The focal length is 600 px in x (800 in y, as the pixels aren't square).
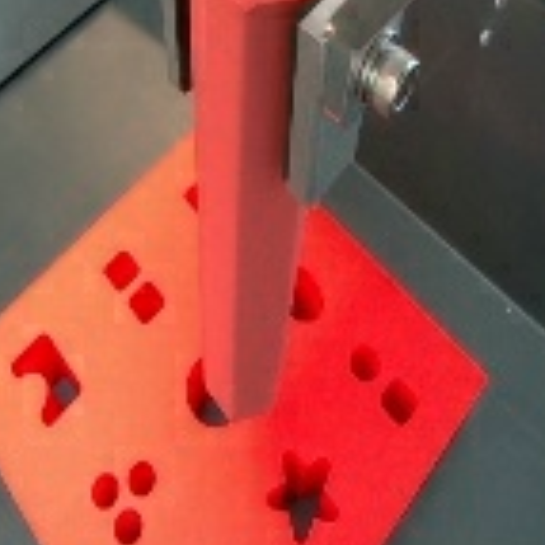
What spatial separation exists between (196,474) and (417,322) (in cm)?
14.6

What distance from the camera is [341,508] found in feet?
1.04

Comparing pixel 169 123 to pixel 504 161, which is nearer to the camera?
pixel 504 161

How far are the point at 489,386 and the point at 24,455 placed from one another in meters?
0.29

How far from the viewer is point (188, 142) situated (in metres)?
0.41

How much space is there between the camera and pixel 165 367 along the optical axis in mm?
344

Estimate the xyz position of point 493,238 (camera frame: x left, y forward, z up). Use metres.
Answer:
(-0.147, 0.408, 0.018)

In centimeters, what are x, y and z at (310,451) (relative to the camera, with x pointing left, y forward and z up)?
(-2.0, 32.9, -7.3)

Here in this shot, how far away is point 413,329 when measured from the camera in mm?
362

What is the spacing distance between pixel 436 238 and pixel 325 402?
15.7 cm

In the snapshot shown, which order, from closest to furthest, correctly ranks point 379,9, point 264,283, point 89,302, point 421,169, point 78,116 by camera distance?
point 379,9
point 264,283
point 89,302
point 421,169
point 78,116

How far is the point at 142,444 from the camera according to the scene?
32.6 centimetres

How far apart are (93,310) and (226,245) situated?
22.3 cm

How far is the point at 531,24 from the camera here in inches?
12.08

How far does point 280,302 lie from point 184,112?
1.083ft

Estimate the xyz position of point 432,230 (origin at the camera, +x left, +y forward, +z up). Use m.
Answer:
(-0.117, 0.448, 0.024)

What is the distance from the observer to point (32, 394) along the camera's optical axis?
0.33 m

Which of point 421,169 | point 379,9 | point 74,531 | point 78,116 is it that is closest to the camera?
point 379,9

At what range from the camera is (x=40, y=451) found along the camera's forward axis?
1.053 feet

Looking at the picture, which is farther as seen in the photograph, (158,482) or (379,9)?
(158,482)

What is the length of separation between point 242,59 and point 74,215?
1.166ft

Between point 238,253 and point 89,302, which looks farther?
point 89,302

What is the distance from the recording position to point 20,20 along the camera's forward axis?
0.49 meters
